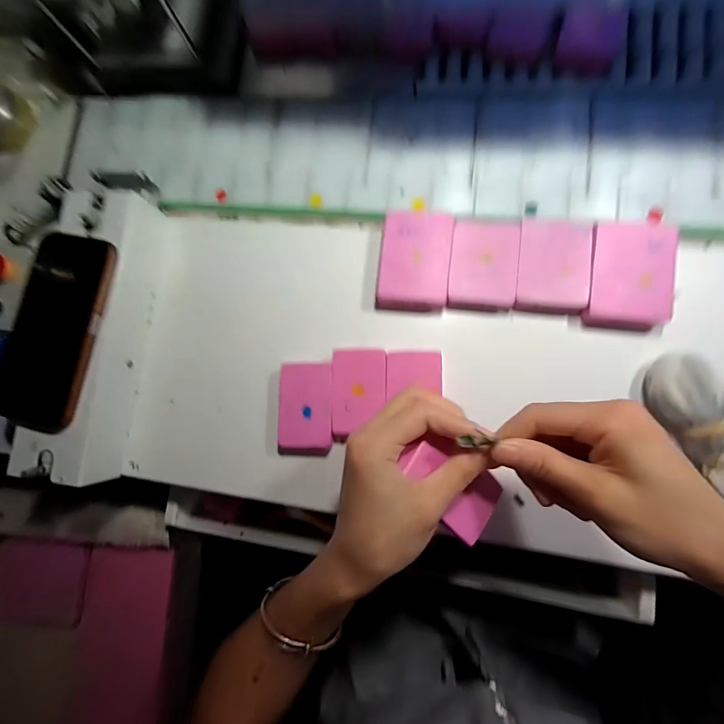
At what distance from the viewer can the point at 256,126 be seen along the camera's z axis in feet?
1.175

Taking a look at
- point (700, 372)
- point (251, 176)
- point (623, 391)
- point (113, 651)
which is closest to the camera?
point (700, 372)

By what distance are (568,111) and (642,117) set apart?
0.189 ft

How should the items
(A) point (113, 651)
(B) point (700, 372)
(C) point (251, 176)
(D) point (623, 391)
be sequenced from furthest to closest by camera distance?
(A) point (113, 651) → (C) point (251, 176) → (D) point (623, 391) → (B) point (700, 372)

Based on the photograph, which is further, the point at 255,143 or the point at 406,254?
the point at 255,143

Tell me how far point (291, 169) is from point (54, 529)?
18.20 inches

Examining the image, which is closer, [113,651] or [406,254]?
[406,254]

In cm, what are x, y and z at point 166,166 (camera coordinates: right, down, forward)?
(-19.3, -19.3, 35.5)

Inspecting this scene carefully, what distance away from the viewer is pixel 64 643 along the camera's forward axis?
0.424m

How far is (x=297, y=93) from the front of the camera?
358mm

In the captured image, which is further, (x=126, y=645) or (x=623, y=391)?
(x=126, y=645)

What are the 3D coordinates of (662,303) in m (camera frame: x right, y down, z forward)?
(0.228, -0.044, 0.279)

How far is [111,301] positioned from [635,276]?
42.8 cm

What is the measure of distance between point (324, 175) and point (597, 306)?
0.260 meters

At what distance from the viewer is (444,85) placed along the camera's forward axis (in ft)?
1.151

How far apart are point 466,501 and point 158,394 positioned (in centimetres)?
28.3

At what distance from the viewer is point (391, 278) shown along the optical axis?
31.3cm

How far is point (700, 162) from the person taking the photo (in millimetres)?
294

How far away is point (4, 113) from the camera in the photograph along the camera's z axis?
391mm

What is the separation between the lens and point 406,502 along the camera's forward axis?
193 millimetres

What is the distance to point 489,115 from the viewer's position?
324 mm

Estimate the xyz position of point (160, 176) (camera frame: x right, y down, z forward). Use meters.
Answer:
(-0.198, -0.181, 0.353)

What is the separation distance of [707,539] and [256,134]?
1.436 ft
